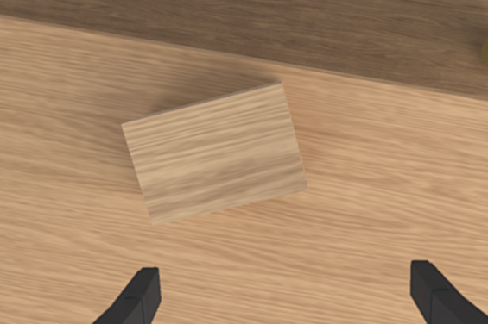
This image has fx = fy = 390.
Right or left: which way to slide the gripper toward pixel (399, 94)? right
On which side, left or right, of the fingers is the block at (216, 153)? left
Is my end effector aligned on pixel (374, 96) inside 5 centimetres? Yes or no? no
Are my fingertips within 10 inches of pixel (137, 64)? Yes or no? yes
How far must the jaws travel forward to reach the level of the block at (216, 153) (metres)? 0.028 metres
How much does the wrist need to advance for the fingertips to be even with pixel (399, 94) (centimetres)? 5.8 centimetres
